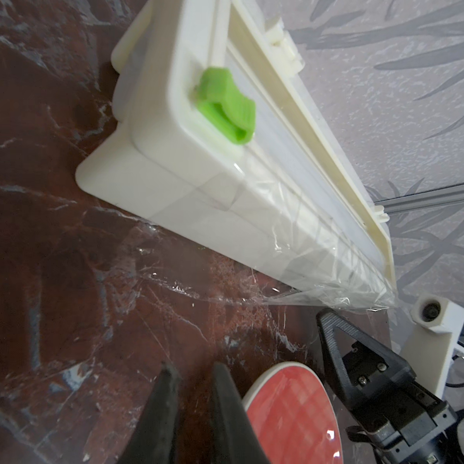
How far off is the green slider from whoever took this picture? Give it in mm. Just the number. 74
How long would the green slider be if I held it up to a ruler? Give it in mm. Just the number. 22
